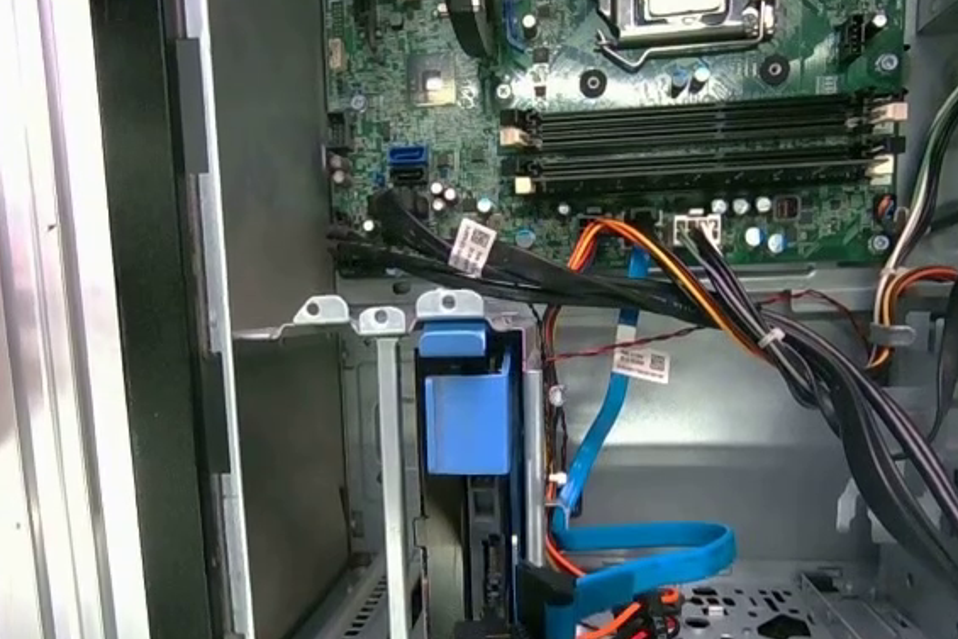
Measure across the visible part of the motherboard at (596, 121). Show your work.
Physical size ~ 24.1 cm
Edges: (329, 121), (902, 121)
Size in pixels = 902 - 329 = 573 px
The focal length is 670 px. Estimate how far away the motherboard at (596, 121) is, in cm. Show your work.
Distance from the camera = focal length * physical size / size in pixels = 670 * 24.1 / 573 = 28.2 cm
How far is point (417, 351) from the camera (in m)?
0.175
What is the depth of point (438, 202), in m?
0.302
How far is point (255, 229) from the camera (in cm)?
23.9
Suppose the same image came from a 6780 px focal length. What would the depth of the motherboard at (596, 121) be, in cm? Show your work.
Distance from the camera = focal length * physical size / size in pixels = 6780 * 24.1 / 573 = 285.2 cm
